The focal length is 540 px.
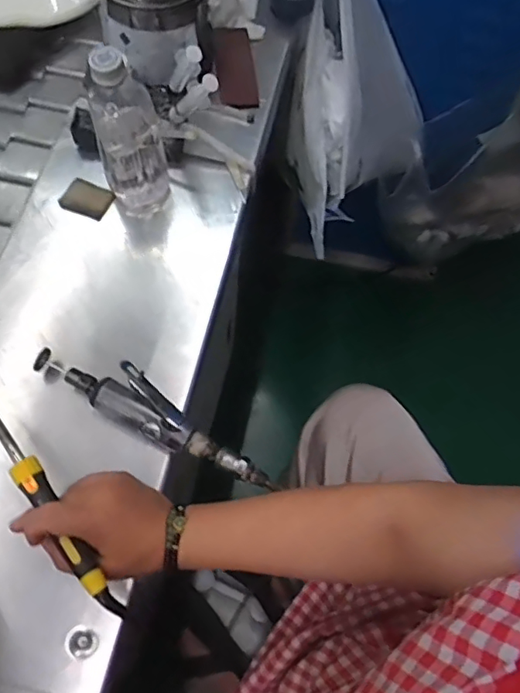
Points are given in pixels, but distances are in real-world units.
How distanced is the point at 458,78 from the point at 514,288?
528 millimetres

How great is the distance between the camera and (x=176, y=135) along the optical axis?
2.044 ft

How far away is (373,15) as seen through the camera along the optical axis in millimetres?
864

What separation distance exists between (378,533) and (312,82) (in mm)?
699

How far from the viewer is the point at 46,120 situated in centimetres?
74.3

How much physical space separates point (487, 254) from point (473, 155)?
270mm

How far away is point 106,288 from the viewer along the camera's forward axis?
0.602m

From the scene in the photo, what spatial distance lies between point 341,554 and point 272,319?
100.2 cm

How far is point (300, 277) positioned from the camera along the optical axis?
1.432m

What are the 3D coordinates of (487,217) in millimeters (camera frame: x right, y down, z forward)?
(481, -273, 1153)

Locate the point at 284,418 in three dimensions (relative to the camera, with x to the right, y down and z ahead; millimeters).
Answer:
(62, 182, 1383)

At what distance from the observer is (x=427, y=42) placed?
3.770ft

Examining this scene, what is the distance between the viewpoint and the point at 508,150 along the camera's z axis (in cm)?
109.2

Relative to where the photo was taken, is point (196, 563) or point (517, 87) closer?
point (196, 563)

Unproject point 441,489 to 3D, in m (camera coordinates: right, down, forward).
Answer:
(0.130, 0.103, 0.391)

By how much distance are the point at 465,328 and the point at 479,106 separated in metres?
0.675

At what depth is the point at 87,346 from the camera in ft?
1.883

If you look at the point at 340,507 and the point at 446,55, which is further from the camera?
the point at 446,55

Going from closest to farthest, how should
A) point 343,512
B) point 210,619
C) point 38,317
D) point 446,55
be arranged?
point 343,512 → point 38,317 → point 210,619 → point 446,55

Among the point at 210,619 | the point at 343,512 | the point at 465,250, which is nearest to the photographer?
the point at 343,512

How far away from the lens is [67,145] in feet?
2.239

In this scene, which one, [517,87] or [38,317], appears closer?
[38,317]

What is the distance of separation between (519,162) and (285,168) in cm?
48.2
